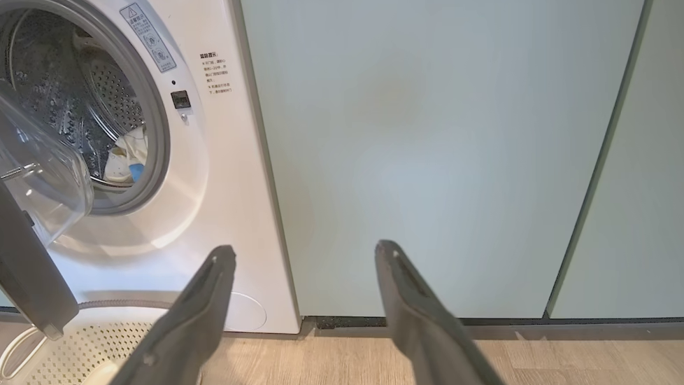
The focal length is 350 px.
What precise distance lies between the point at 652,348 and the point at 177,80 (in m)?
0.877

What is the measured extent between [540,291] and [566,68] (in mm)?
337

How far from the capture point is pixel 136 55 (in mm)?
404

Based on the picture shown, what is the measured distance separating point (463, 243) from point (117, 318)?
24.40 inches

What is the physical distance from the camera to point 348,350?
2.084 feet

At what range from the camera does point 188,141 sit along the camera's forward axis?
459 mm

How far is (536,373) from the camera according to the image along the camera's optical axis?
0.590 m

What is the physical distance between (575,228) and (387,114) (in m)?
0.314

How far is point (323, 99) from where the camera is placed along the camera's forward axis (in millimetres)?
413

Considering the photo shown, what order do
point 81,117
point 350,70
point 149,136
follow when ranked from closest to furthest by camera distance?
point 350,70, point 149,136, point 81,117

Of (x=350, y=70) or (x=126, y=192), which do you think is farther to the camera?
(x=126, y=192)

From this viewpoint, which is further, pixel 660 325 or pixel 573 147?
pixel 660 325

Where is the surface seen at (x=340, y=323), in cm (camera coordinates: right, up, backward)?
(-0.4, -24.9, -64.8)

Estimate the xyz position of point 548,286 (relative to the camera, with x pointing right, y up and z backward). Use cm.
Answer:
(31.6, -14.5, -55.1)

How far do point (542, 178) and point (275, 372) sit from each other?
1.722 feet

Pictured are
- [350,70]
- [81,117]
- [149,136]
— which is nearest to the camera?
[350,70]

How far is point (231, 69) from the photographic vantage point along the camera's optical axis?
0.394 meters

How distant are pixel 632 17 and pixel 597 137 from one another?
129mm

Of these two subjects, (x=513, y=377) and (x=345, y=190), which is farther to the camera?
(x=513, y=377)

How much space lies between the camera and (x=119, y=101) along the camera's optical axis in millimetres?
562

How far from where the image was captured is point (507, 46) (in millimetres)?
384

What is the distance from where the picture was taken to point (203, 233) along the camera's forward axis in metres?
0.520

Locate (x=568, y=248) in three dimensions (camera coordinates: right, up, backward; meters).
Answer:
(0.322, -0.081, -0.516)
